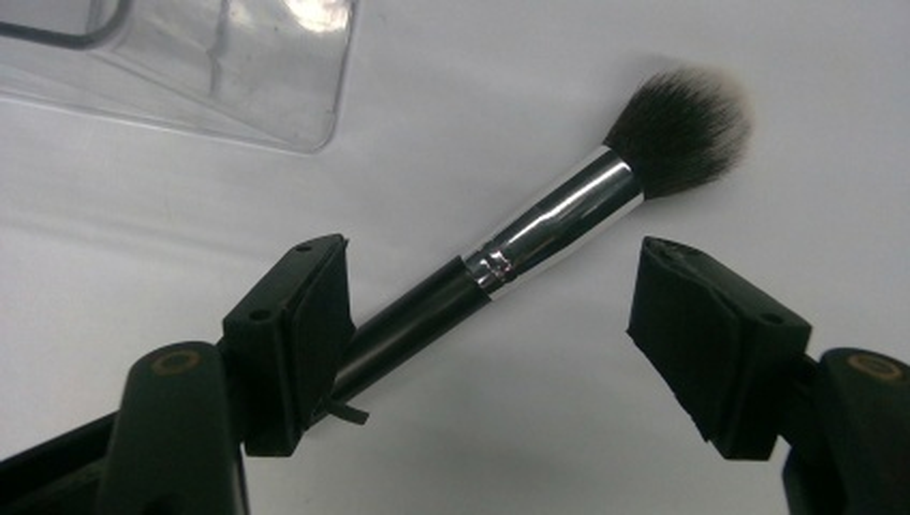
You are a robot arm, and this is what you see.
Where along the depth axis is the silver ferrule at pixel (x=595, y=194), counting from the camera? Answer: 0.127 metres
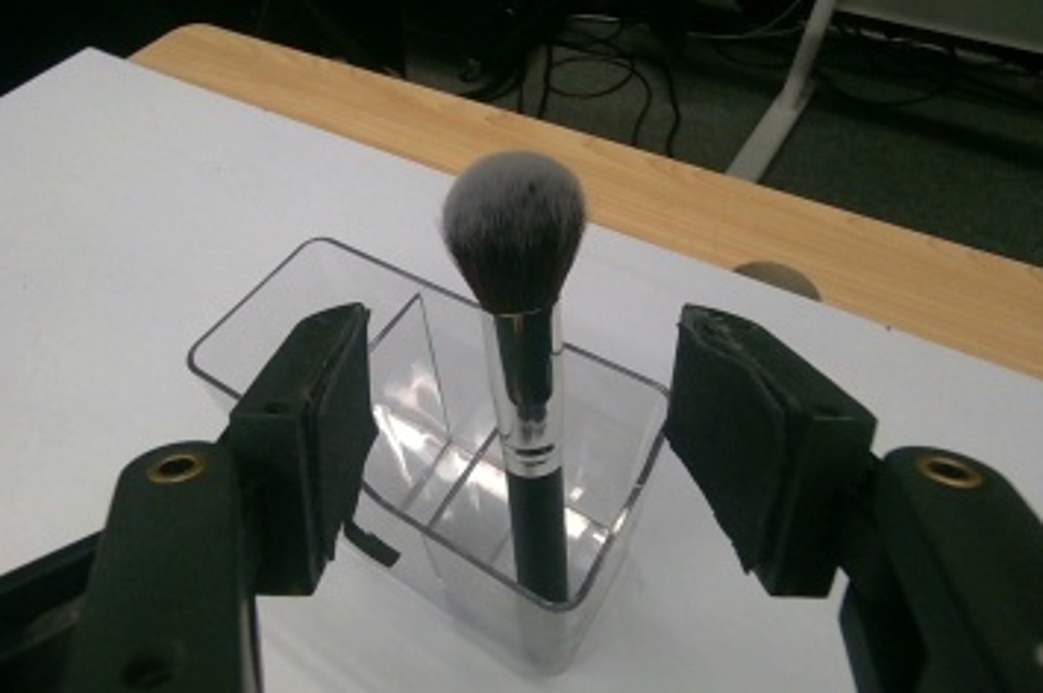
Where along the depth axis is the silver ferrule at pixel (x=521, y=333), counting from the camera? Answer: 0.158 metres
